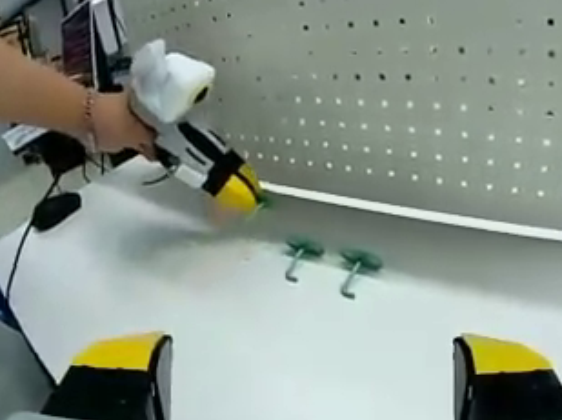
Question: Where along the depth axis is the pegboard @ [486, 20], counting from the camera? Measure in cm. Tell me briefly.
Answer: The camera is 24.7cm from the pegboard @ [486, 20].

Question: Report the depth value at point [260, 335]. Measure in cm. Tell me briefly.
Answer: Roughly 30.8cm.

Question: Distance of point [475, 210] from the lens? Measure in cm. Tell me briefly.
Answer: It's about 34.8cm away.

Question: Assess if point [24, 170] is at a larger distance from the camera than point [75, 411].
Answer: yes

